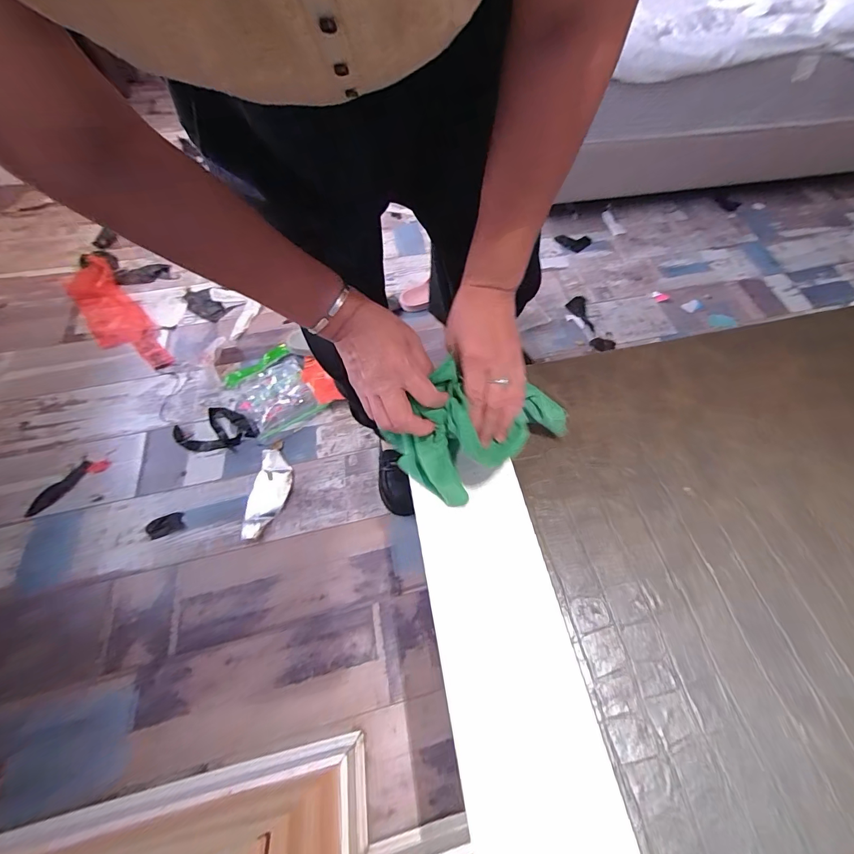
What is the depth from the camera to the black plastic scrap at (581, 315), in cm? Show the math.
Edges: (580, 295), (590, 331)
Physical size parallel to the image plane ~ 11.3 cm
Size in the image = sqrt((590 - 580)**2 + (331 - 295)**2) = 37 px
Focal length ~ 410 px
Depth = focal length * physical size / size in the image = 410 * 11.3 / 37 = 125.2 cm
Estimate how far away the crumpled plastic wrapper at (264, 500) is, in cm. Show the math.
Edges: (277, 448), (247, 540)
Physical size parallel to the image plane ~ 21.4 cm
Size in the image = sqrt((277 - 247)**2 + (540 - 448)**2) = 97 px
Depth = focal length * physical size / size in the image = 410 * 21.4 / 97 = 90.5 cm
